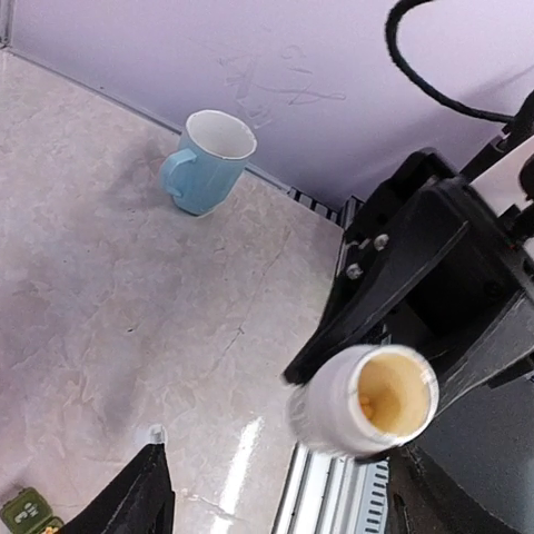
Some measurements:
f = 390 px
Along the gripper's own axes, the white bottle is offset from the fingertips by 3cm right, 2cm up and 0cm forward.
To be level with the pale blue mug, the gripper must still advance 35cm.
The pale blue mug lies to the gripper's left.
